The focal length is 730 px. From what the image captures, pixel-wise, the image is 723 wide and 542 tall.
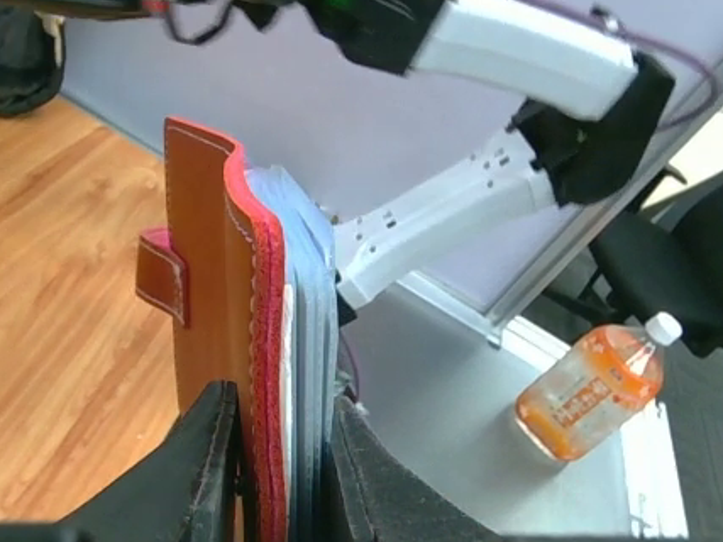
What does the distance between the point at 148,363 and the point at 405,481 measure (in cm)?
59.6

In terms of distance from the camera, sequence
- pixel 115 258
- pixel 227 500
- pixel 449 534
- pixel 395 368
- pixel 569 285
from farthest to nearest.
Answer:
pixel 569 285, pixel 395 368, pixel 115 258, pixel 227 500, pixel 449 534

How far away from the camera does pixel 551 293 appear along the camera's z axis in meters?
2.76

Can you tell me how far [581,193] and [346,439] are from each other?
536 millimetres

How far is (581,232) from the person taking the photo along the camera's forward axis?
902 millimetres

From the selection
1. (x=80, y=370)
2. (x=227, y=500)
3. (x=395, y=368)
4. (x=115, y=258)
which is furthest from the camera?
(x=395, y=368)

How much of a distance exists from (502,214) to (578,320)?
2.25 metres

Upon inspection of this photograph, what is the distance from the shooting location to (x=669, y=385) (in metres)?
2.94

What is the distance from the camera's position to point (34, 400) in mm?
564

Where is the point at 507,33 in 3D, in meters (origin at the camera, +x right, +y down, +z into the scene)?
(0.091, -0.151, 0.485)

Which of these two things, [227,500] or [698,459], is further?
[698,459]

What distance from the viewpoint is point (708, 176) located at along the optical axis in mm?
2696

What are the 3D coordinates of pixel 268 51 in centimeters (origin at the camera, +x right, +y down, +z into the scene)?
(-11.3, -25.8, 87.2)

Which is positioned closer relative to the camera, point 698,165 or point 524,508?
point 524,508

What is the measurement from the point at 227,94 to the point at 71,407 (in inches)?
18.61

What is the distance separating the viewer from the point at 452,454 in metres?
0.78

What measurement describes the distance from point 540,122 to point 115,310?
0.41 metres

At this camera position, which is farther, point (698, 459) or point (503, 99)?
point (698, 459)

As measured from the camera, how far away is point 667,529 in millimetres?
881

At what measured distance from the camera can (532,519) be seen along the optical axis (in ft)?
2.55

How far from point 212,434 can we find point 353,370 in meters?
0.68

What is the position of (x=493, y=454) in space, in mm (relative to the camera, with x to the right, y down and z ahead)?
(144, 205, 819)

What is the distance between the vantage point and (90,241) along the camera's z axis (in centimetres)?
72.1
